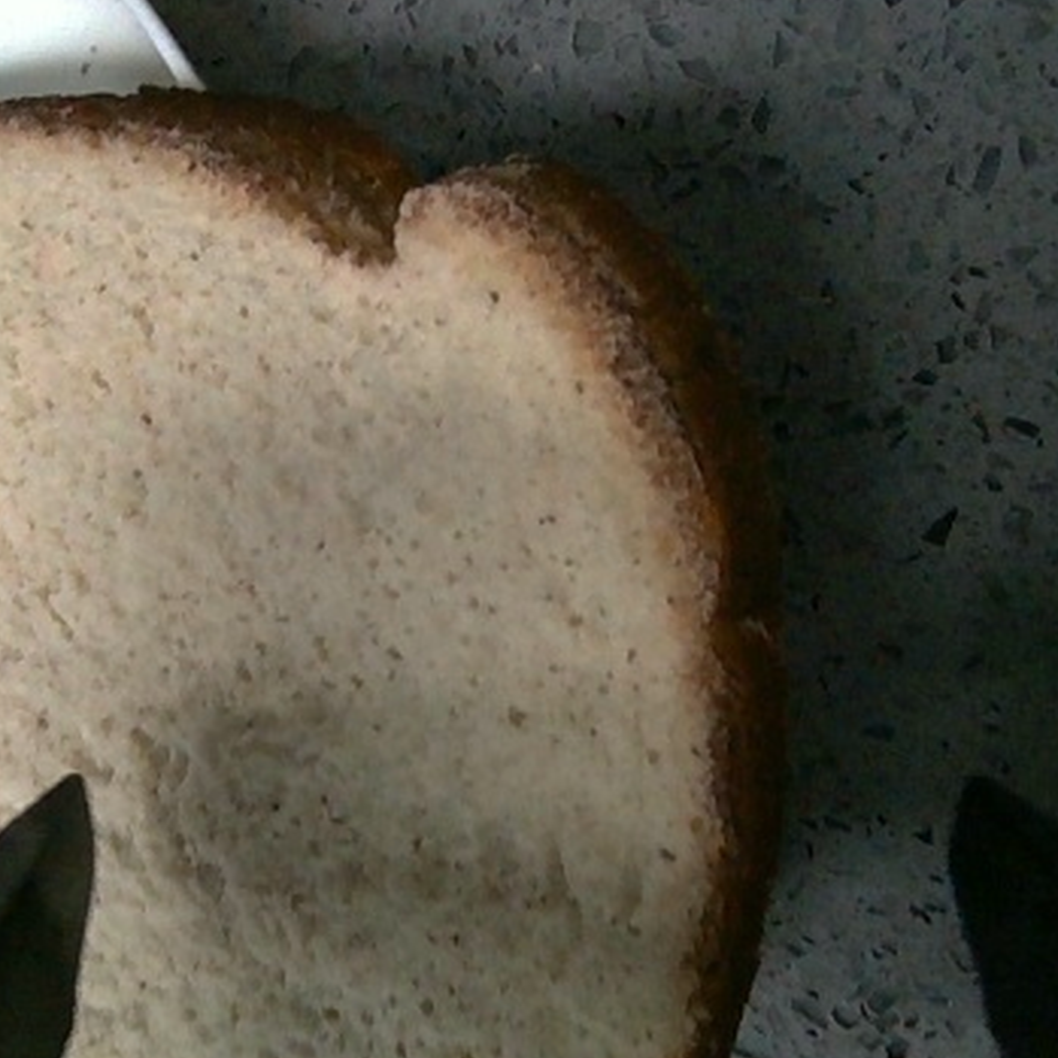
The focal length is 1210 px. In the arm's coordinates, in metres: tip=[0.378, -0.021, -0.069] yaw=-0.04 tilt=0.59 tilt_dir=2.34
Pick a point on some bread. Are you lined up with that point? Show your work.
Bread: pixel (195, 462)
Where the gripper would land: (496, 809)
Error right in the picture ≈ -0.026 m
Error up in the picture ≈ 0.028 m
Picture right, in the arm's axes = (cos(yaw), sin(yaw)) = (cos(-0.04), sin(-0.04)) = (0.999, -0.040)
Picture up, in the arm's axes = (-sin(yaw), cos(yaw)) = (0.040, 0.999)
Move = error right · picture right + error up · picture up = -0.026 · (0.999, -0.040) + 0.028 · (0.040, 0.999) = (-0.025, 0.029) m
Goal = tip + move = (0.378, -0.021) + (-0.025, 0.029) = (0.353, 0.008) m
Distance to move = √((-0.025)² + 0.029²) = 0.038 m
Lined up (within 0.02 m)? 0.038 ≥ 0.02, so no
